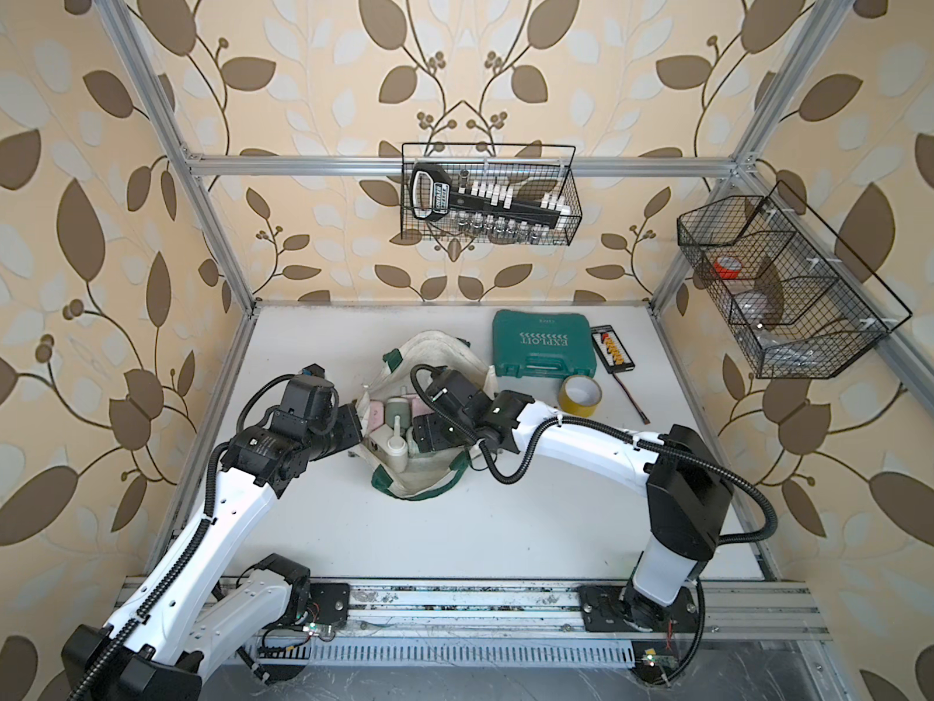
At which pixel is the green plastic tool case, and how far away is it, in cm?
(527, 344), 106.7 cm
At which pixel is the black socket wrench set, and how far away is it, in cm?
(478, 209), 86.6 cm
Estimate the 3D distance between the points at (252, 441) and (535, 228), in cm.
66.1
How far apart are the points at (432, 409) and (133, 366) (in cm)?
58.3
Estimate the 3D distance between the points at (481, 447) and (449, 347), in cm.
29.2
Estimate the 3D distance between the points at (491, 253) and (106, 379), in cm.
86.7
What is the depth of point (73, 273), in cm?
66.9
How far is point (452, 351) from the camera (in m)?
0.859
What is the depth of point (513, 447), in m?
0.598
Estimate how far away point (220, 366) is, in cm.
114.5
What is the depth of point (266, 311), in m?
1.221
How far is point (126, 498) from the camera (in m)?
0.780
